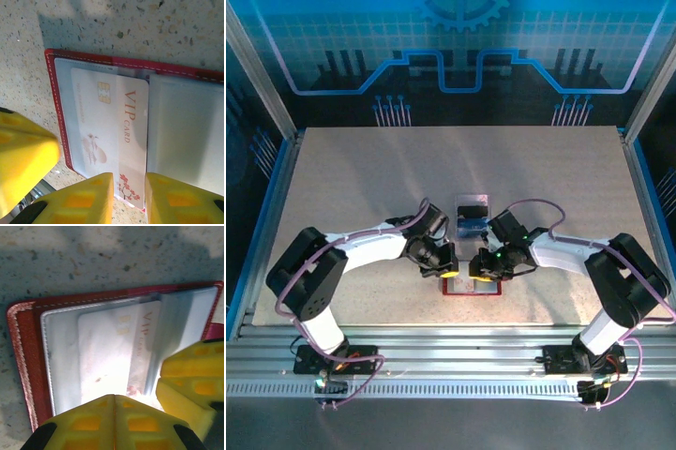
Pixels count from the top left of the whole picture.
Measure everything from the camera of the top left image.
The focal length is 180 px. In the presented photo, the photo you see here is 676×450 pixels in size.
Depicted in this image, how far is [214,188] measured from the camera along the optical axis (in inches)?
3.09

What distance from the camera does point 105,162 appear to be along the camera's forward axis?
12.5 cm

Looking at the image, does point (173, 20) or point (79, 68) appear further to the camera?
point (79, 68)

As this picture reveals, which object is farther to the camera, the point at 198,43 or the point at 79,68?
the point at 79,68

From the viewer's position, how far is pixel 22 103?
0.666 feet

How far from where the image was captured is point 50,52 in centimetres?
13.0

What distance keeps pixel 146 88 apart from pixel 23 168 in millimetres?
69

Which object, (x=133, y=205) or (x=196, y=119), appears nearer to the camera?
(x=196, y=119)

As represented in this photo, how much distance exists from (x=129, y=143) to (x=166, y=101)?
1.40 inches

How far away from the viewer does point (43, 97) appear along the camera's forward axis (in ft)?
0.55

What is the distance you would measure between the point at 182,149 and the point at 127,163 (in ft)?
0.12

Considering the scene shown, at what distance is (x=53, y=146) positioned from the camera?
102 millimetres

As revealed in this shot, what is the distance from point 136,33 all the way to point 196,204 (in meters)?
0.07

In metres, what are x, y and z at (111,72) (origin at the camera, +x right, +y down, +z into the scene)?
(0.000, -0.021, 0.096)

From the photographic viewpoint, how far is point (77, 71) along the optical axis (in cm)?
11.3

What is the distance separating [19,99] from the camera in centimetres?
20.5

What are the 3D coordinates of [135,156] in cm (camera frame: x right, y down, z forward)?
(1.3, 2.5, 10.3)
